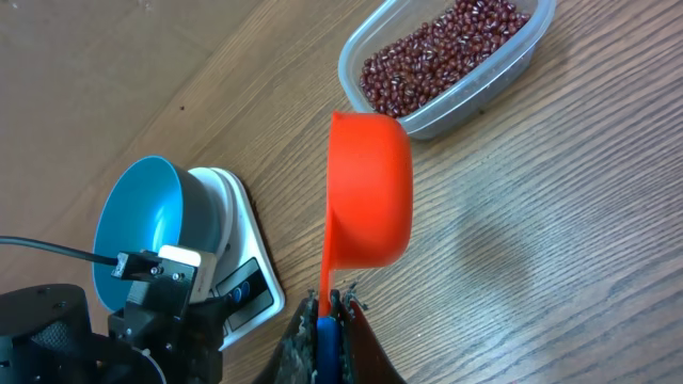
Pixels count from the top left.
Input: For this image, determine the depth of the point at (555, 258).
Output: Around 24.9 cm.
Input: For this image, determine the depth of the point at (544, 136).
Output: Around 27.4 cm.
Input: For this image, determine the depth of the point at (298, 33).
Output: Around 46.3 cm.
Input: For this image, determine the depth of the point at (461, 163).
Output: Around 30.3 cm.
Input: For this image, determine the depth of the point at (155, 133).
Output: Around 59.7 cm.
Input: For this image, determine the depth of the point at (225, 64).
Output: Around 53.6 cm.
